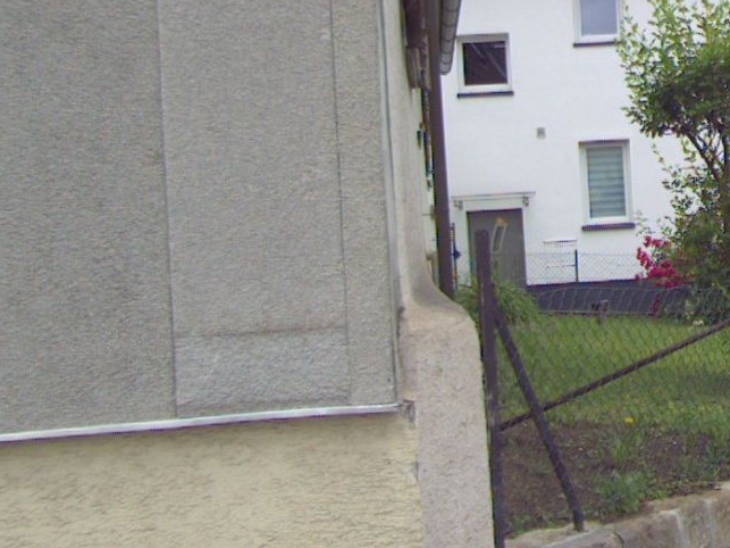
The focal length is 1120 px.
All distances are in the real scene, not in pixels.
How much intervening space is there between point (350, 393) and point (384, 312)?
249 mm

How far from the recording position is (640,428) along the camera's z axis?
5.87 m

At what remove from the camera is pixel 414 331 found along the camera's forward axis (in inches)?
128

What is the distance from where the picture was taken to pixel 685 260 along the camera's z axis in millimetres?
8029

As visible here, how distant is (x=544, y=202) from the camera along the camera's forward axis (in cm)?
1867

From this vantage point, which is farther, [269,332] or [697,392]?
[697,392]

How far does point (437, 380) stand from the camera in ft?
10.5

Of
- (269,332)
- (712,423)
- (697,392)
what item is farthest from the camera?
(697,392)

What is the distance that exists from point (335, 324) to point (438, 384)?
1.37ft

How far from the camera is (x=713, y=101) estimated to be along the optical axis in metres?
6.88

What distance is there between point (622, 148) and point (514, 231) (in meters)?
2.27

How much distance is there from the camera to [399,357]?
3.02 meters

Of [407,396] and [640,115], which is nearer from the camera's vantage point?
[407,396]

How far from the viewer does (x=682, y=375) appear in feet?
25.8

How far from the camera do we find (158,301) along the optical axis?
2951mm

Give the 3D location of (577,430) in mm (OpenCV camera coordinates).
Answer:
(1115, 804, 5893)

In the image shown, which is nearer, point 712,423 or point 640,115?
point 712,423

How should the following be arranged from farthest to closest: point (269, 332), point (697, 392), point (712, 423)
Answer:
point (697, 392) → point (712, 423) → point (269, 332)

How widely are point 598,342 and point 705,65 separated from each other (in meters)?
3.67

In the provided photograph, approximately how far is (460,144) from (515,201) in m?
1.29

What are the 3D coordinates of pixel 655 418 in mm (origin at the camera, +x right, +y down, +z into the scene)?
(1609, 793, 6121)

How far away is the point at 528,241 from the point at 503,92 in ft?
8.00

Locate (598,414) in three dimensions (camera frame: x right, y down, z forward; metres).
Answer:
(1.29, 0.76, 6.19)
